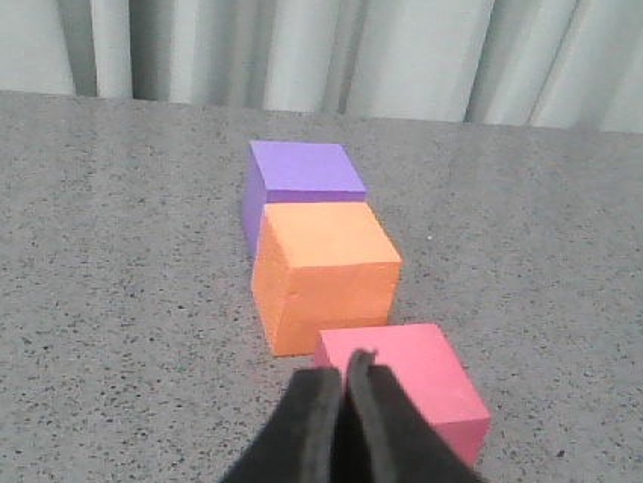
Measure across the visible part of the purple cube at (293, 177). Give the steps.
True size ≈ 7.4 cm
Opposite edges: (242, 204), (344, 151)
Apparent size = √((344 - 242)² + (204 - 151)²) = 115 px
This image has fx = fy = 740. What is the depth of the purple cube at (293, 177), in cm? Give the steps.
Distance from the camera = focal length × true size / apparent size = 740 × 7.4 / 115 = 47.6 cm
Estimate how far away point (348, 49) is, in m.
0.68
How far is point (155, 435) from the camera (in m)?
0.34
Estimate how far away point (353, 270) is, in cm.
37.4
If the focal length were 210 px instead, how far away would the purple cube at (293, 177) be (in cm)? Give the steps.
Distance from the camera = focal length × true size / apparent size = 210 × 7.4 / 115 = 13.5 cm
